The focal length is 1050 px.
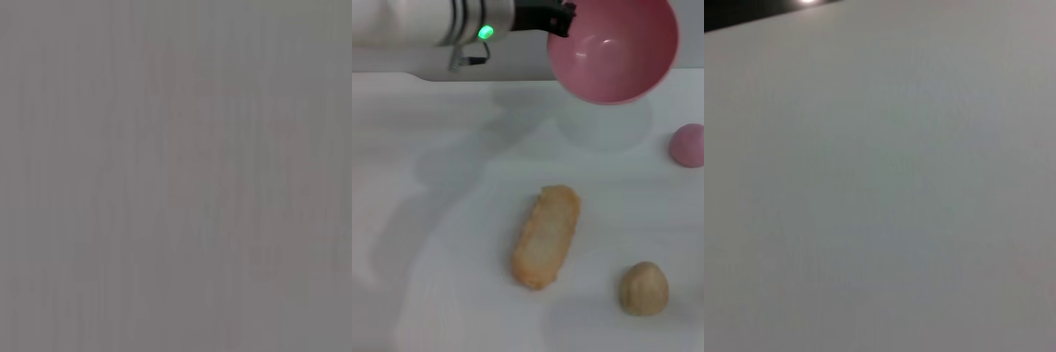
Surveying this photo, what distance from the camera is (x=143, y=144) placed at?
0.29 m

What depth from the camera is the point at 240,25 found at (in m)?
0.30

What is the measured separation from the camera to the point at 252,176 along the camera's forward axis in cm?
32.5

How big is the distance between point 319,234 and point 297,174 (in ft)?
0.10

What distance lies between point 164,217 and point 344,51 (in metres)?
0.08

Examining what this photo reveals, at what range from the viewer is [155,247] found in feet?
1.00

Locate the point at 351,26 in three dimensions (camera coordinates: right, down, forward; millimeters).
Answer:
(55, -47, 333)

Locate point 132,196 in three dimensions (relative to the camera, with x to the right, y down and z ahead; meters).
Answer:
(-0.012, 0.006, 0.293)

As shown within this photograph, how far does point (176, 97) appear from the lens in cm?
29.2

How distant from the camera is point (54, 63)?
26.0cm

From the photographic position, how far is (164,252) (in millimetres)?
309

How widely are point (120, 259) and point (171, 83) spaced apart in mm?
52

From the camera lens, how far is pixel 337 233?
0.36m

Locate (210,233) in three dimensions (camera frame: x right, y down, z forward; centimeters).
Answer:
(1.1, 1.7, 32.0)

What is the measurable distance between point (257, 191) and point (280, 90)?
0.107 ft

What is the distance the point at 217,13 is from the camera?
29.2cm

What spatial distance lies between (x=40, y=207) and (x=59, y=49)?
4.2 centimetres
